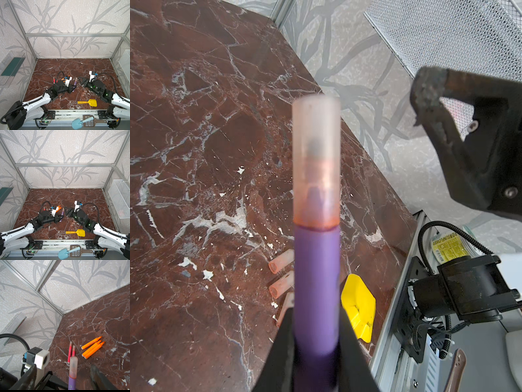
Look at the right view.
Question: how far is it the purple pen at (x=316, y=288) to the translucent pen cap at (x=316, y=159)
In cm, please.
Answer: Around 3.6 cm.

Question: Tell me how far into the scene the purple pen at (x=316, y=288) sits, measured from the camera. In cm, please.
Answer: The camera is 6.6 cm from the purple pen at (x=316, y=288).

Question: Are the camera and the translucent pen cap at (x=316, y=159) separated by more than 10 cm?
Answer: no

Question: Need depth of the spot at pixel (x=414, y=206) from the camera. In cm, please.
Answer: It's about 70.8 cm away.

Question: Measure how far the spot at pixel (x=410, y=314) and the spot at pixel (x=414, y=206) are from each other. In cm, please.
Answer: I'd say 37.8 cm.

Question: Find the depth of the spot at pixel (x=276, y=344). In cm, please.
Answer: The spot at pixel (x=276, y=344) sits about 7.6 cm away.

